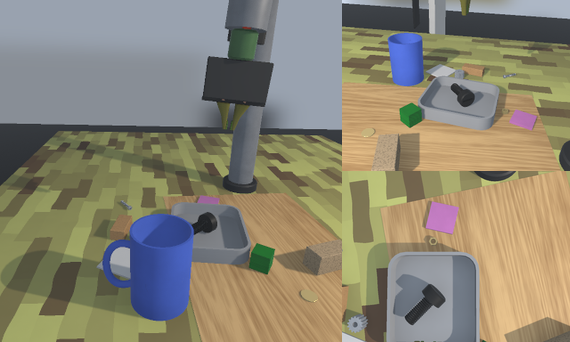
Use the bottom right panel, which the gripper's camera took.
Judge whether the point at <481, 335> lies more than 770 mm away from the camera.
no

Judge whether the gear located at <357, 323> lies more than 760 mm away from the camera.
no

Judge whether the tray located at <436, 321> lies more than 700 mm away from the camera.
no

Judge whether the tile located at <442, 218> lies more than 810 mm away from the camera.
no

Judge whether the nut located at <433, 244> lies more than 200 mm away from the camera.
yes

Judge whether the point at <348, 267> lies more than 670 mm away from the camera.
no

